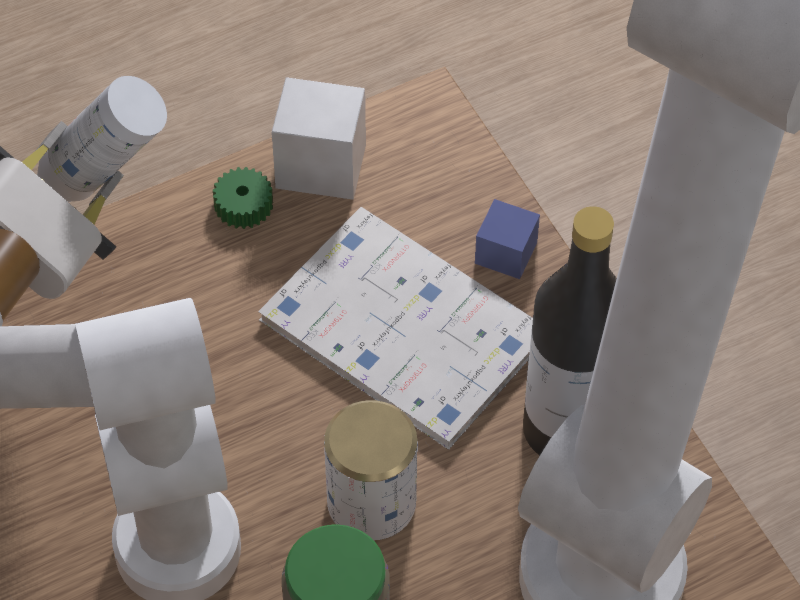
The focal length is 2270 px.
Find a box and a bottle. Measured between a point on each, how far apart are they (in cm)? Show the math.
Box: pixel (319, 138), depth ≈ 199.2 cm
Bottle: pixel (103, 138), depth ≈ 181.1 cm
Gap across the image ≈ 16.7 cm
Depth gap = 199.2 − 181.1 = 18.1 cm
Distance = √(gap across the image² + depth gap²) = √(16.7² + 18.1²) = 24.6 cm
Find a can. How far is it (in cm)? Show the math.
Location: (371, 468)
Edges: (326, 470), (416, 470)
Span in pixels = 416 − 326 = 90 px
True span ≈ 7.2 cm
Depth = focal length × true span ÷ span in pixels = 2270 × 7.2 ÷ 90 = 181.6 cm
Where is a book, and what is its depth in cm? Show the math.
Location: (402, 326)
Edges: (309, 260), (500, 391)
Span in pixels = √((500 − 309)² + (391 − 260)²) = 232 px
True span ≈ 21.3 cm
Depth = focal length × true span ÷ span in pixels = 2270 × 21.3 ÷ 232 = 208.4 cm
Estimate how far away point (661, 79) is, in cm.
307.0
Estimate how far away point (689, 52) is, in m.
1.331
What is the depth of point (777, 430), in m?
2.772
